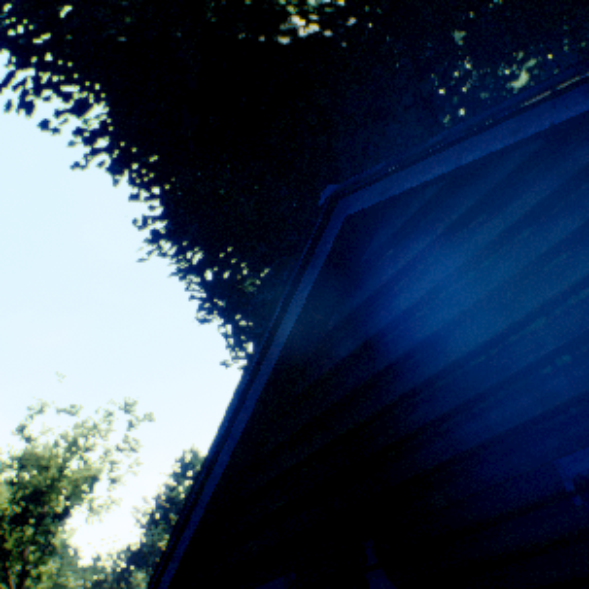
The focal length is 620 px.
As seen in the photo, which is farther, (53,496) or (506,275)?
(53,496)

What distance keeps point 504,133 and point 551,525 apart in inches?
95.1

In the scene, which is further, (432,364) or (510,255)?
(432,364)

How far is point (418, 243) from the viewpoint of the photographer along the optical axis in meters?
4.51

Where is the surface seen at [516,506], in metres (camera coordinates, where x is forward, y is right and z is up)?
(3.93, 1.47, -1.40)

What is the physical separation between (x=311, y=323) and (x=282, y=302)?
495 millimetres

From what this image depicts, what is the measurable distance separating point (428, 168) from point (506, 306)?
1031 millimetres

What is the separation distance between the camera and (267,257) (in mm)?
21884

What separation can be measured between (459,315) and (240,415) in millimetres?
2343

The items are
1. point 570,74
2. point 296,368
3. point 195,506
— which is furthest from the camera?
point 195,506

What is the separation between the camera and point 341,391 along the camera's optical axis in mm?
5300

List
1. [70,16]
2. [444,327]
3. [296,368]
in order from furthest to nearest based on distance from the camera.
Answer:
1. [70,16]
2. [296,368]
3. [444,327]

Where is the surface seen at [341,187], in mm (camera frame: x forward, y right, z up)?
(4262, 341, 726)

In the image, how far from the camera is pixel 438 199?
4344 mm

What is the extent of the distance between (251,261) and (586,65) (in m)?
20.4

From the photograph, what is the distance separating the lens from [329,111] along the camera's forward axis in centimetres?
1464

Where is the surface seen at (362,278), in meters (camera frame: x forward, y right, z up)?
(5.02, 0.58, 0.12)

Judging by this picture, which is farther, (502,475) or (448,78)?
(448,78)

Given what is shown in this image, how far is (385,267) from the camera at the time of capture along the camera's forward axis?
480 centimetres

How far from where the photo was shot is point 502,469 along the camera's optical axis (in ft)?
13.1

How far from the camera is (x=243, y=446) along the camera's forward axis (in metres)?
6.09

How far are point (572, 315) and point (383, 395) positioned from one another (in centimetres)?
176

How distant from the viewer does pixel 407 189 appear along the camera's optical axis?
3895 millimetres
